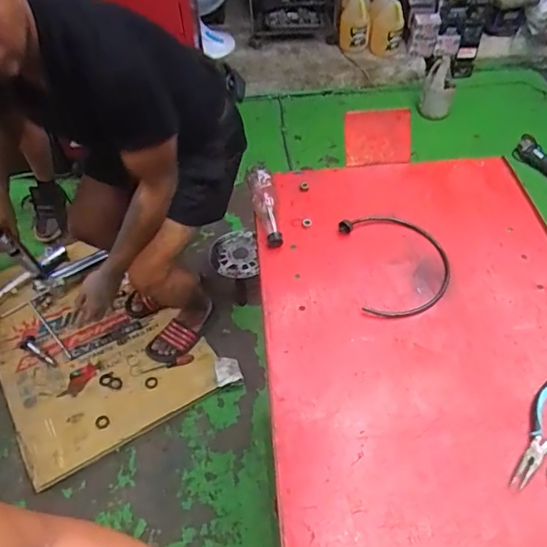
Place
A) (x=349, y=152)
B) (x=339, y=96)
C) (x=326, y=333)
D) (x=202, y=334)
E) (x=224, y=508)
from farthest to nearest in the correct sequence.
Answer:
(x=339, y=96), (x=202, y=334), (x=224, y=508), (x=349, y=152), (x=326, y=333)

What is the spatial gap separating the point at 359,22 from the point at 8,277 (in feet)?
5.963

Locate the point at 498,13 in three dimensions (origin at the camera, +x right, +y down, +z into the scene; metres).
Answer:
(1.031, -1.188, 2.234)

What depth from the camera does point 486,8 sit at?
7.356ft

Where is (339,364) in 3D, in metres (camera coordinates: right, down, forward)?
(0.108, 0.149, 0.819)

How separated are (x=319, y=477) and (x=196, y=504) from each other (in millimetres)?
723

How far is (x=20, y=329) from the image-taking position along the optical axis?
1.630 meters

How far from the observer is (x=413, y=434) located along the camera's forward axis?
2.453 ft

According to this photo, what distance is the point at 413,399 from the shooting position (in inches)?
30.78

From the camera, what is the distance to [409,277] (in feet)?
3.046

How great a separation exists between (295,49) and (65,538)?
2346 mm

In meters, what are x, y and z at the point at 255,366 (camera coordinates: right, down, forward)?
(-0.056, 0.292, 1.573)

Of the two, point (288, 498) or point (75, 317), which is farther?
point (75, 317)

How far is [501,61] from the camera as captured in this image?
7.842 feet

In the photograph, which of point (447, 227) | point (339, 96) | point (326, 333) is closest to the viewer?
point (326, 333)

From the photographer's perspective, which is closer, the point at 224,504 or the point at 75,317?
the point at 224,504

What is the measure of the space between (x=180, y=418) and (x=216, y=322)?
12.84 inches

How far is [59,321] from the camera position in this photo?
164.1 cm

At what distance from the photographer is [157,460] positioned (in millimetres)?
1395

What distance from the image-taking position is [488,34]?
230.1 centimetres

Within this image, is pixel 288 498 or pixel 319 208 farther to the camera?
pixel 319 208

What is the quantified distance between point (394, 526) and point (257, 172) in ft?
2.262

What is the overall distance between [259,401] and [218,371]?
0.153 meters
